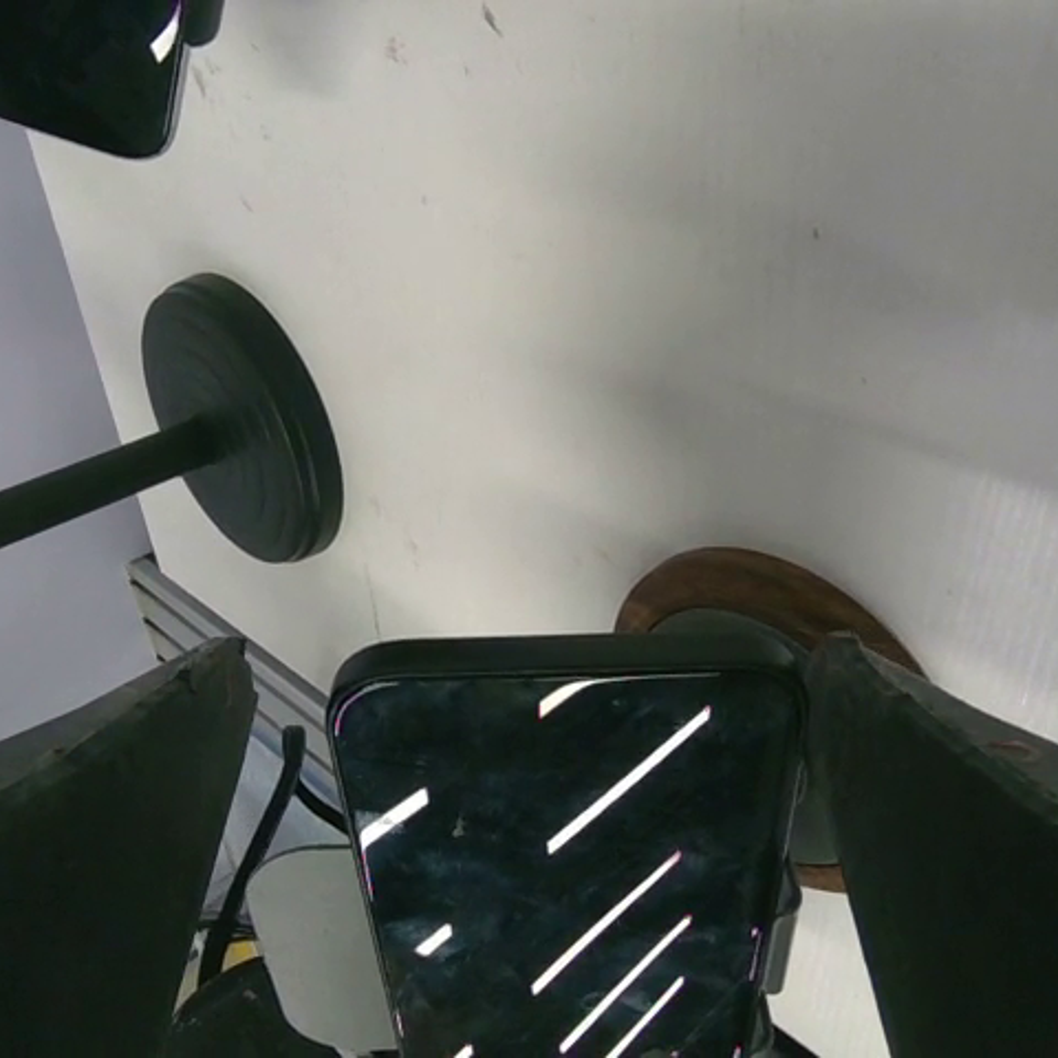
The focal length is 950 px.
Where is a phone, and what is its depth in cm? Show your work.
Position in the image: (567, 862)
Edge pixels: (353, 841), (790, 841)
Size in pixels = 790 - 353 = 437 px
Actual size ≈ 7.0 cm
Distance = focal length · actual size / size in pixels = 950 · 7.0 / 437 = 15.2 cm
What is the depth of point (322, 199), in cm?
27.8
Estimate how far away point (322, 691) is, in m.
0.433
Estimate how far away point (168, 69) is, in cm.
19.8
